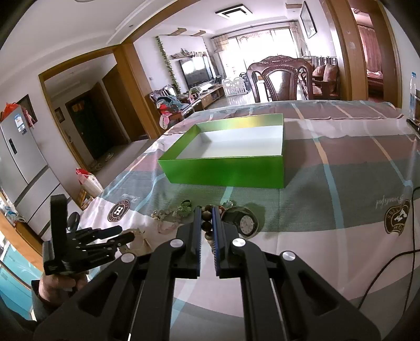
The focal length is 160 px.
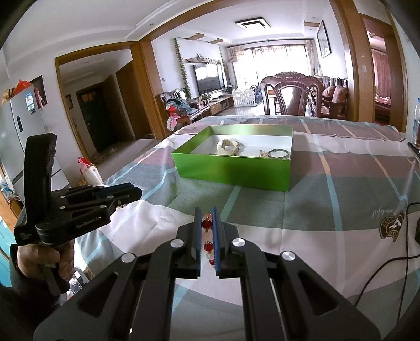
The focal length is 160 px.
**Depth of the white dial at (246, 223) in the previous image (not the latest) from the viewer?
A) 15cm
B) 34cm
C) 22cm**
C) 22cm

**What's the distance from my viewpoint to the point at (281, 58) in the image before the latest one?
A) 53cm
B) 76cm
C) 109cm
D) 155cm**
B) 76cm

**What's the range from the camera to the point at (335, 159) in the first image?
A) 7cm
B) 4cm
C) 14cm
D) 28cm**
D) 28cm

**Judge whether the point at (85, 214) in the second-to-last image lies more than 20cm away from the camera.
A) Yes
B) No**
A) Yes

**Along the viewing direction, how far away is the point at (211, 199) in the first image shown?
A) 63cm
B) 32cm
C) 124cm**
B) 32cm

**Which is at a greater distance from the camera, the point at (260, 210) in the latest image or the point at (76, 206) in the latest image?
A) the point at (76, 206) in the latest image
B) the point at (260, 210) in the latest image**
B) the point at (260, 210) in the latest image

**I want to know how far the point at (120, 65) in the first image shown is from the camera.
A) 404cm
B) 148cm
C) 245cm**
C) 245cm

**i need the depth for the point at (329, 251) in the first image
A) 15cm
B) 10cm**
A) 15cm

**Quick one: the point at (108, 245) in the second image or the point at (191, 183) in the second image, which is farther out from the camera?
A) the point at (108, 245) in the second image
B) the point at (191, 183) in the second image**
B) the point at (191, 183) in the second image

